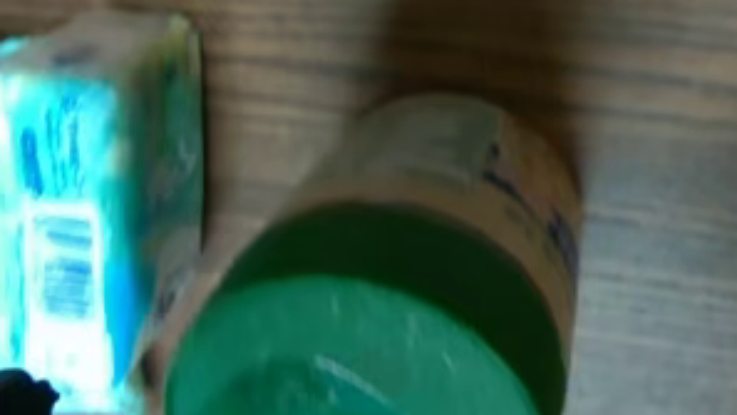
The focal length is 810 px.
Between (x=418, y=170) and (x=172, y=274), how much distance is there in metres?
0.085

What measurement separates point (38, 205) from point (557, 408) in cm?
11.2

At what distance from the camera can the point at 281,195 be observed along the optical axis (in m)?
0.219

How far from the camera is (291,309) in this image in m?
0.127

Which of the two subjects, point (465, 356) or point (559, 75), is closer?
point (465, 356)

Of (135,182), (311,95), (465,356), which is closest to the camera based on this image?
(465,356)

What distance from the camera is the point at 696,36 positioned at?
16.9 cm

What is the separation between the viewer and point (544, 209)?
0.520ft

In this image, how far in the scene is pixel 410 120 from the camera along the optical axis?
6.78 inches

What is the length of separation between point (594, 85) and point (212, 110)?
9.8 cm

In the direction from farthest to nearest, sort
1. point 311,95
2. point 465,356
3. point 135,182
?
point 311,95, point 135,182, point 465,356

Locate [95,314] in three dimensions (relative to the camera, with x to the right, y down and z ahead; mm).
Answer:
(-58, 22, 185)

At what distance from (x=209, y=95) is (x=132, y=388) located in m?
0.093

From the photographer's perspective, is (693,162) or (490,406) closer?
(490,406)

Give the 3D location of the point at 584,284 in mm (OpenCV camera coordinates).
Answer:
(56, 20, 205)

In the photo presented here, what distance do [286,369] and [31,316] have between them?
8.1 cm

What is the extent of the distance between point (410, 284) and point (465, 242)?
0.62 inches

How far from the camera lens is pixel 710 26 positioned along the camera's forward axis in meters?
0.167

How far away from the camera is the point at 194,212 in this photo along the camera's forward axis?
21.8 cm

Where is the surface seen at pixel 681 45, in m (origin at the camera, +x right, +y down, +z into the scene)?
(0.070, -0.036, 0.171)

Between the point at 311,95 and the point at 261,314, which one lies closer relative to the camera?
the point at 261,314

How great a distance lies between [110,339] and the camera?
0.618 feet

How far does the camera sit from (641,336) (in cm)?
20.8
